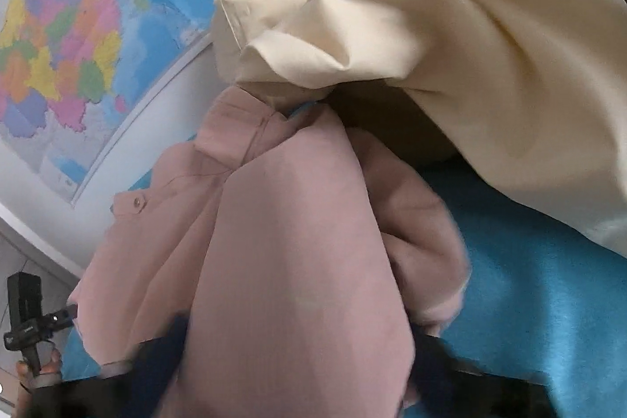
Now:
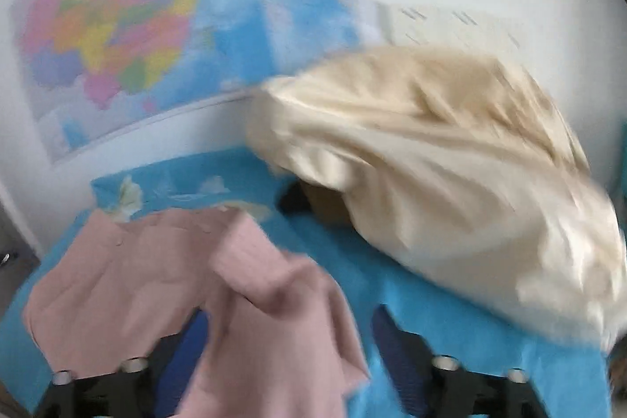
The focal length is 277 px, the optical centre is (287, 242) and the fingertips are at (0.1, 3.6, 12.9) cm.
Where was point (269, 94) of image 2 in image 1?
[221, 0]
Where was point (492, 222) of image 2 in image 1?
out of view
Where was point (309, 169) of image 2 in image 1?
[300, 49]
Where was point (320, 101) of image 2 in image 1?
out of view
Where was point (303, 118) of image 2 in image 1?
[277, 3]
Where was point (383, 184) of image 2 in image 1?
[499, 29]
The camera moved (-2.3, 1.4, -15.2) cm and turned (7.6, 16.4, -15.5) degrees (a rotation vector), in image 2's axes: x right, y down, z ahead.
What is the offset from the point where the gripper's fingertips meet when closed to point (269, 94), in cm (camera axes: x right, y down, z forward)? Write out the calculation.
In image 1: (221, 0)
Lens distortion: too large to triangulate
Depth by eye ≈ 28.8 cm
Right of the camera ≈ -2.0 cm
Down from the camera ≈ -17.2 cm
Offset = (right, down, depth) - fingertips = (-2.0, -17.2, 28.8) - (0.1, 3.6, 12.9) = (-2.1, -20.8, 15.9) cm
If I closed now, would that point be between the fingertips? no
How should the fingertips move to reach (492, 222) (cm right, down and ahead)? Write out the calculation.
In image 1: out of view, so can't triangulate
Depth by eye ≈ 13.9 cm
Right of the camera ≈ 12.9 cm
Down from the camera ≈ -1.3 cm
Offset = (right, down, depth) - fingertips = (12.9, -1.3, 13.9) - (0.1, 3.6, 12.9) = (12.8, -4.9, 1.0) cm
If I closed now, would that point be between the fingertips? no
